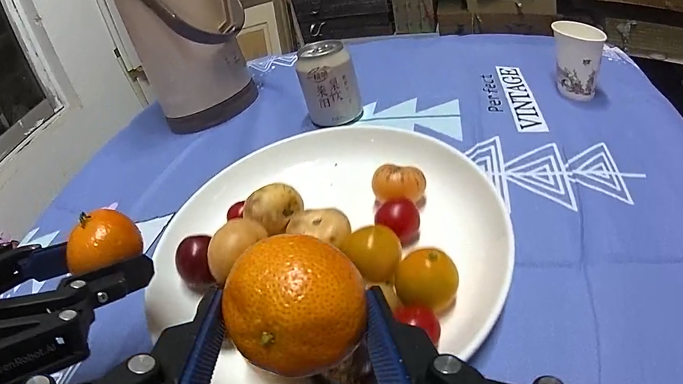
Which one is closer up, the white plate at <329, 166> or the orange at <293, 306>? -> the orange
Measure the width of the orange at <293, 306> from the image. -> ~4.5 cm
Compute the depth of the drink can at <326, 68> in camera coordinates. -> ~36.1 cm
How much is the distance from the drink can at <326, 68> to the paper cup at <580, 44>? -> ~29.5 cm
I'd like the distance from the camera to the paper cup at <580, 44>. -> ~26.9 cm
